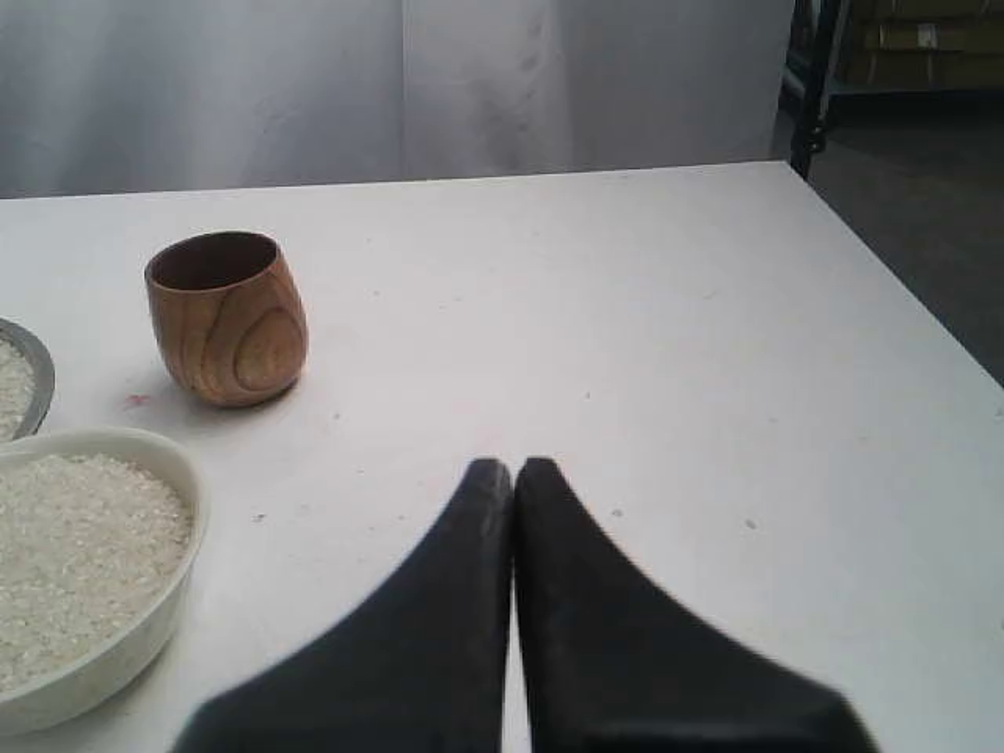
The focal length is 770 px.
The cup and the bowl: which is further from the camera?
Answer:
the cup
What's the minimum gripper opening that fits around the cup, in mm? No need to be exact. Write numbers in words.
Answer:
seventy-two millimetres
